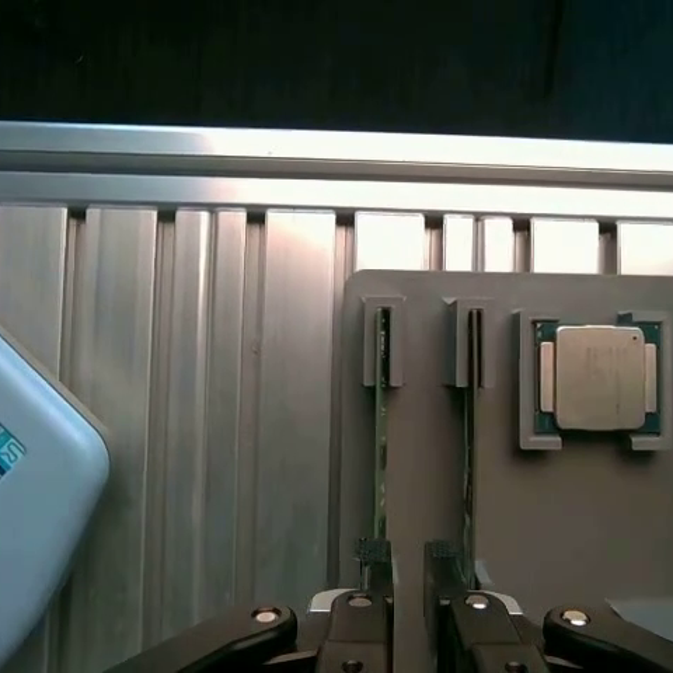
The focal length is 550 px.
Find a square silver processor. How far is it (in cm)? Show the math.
Location: (599, 361)
Endpoints: (600, 327), (600, 431)
Size in pixels = 431 − 327 = 104 px
True size ≈ 4.3 cm
Distance = focal length × true size / size in pixels = 550 × 4.3 / 104 = 22.7 cm
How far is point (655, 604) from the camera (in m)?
0.236
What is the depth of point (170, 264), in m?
0.247
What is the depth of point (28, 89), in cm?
107.3
